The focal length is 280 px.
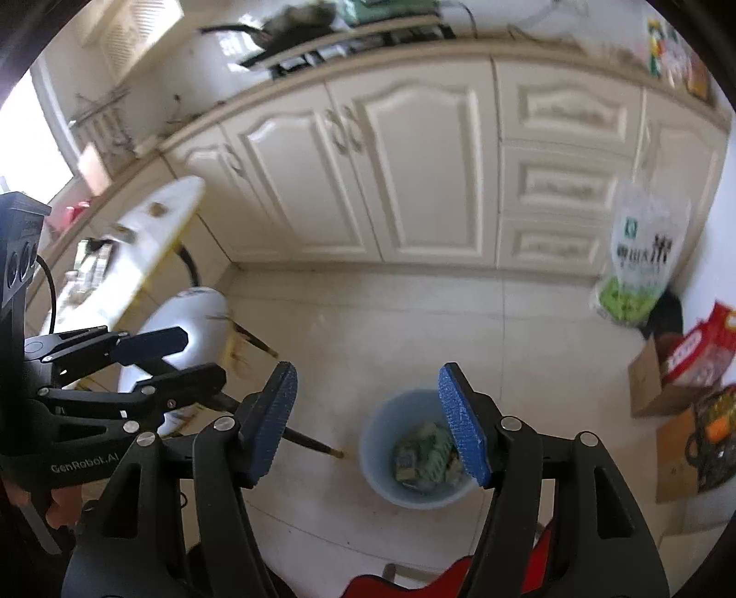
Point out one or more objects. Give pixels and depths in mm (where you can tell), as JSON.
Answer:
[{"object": "white stool", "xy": [193, 322]}, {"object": "wrappers", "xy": [426, 453], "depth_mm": 639}]

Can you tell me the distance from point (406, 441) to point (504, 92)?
893 millimetres

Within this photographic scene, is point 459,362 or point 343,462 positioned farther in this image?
point 459,362

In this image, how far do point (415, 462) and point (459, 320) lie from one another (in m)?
0.49

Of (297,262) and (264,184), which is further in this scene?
(297,262)

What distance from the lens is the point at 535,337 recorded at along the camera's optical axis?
80.6 centimetres

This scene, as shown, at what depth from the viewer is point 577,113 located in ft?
1.40

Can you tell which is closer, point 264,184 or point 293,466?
point 293,466

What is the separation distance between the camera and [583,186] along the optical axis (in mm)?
565

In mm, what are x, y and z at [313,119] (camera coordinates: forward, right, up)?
(667, -142, 489)

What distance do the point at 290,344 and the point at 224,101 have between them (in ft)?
4.44

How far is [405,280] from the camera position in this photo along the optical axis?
3.586 ft

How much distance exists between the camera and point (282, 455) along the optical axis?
2.462ft

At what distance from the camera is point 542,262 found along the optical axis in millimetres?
828

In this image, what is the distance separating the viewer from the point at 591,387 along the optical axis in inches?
25.17

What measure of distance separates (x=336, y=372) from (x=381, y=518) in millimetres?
486

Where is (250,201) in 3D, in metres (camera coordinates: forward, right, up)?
(0.985, -0.441, 0.368)

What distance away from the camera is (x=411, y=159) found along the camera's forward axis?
2.305 ft
